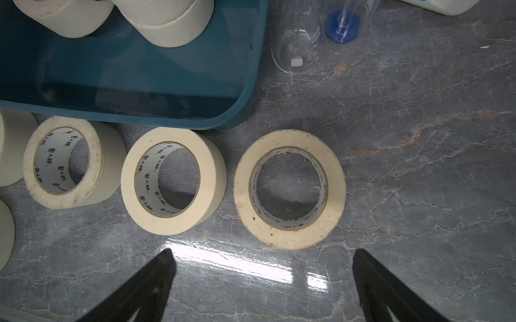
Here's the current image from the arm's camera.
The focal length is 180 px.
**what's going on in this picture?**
several rolls of cream-coloured tape sit on a dark grey marbled surface beside a teal tray, with some clear plastic or glass items near the top and two dark gripper fingers at the bottom.

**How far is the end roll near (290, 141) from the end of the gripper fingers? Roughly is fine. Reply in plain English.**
Straight-line range from the fingertips to the end roll near (290, 141): 12 cm.

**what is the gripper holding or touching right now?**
nothing, it looks empty

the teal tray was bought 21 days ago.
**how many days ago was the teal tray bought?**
21 days ago

